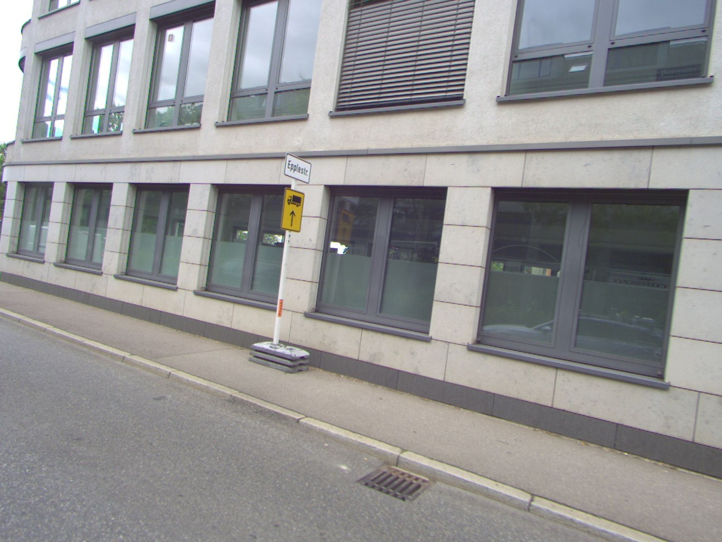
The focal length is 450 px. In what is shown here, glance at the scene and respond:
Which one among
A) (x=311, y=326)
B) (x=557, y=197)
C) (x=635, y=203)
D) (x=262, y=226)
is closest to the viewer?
(x=635, y=203)

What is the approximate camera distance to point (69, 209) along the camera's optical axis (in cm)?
1152

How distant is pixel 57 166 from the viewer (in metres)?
11.7

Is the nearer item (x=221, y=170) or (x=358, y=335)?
(x=358, y=335)

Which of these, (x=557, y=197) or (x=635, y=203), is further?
(x=557, y=197)

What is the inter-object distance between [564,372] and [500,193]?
2.31 metres

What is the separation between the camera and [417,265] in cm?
647

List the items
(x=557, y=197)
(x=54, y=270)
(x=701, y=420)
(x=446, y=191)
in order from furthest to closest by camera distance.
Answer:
(x=54, y=270) → (x=446, y=191) → (x=557, y=197) → (x=701, y=420)

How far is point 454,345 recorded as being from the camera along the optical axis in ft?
19.0

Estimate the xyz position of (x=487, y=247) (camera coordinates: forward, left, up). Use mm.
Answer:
(5722, -1632, 287)

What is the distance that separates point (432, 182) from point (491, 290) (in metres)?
1.62

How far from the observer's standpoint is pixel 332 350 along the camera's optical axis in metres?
6.77

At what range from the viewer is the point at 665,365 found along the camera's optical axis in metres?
4.74

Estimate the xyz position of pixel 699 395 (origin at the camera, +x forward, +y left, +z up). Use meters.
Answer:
(4.41, -3.44, -1.22)

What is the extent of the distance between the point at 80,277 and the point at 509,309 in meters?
9.91

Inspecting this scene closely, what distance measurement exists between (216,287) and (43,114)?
30.4ft

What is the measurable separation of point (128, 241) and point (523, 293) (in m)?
8.59

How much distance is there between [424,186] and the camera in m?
6.36

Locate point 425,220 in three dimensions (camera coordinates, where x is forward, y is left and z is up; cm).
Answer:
(1016, -147, 112)

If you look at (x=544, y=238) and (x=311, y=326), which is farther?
(x=544, y=238)

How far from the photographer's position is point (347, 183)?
6891mm

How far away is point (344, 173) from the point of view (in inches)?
273

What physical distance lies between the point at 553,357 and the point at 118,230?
921cm
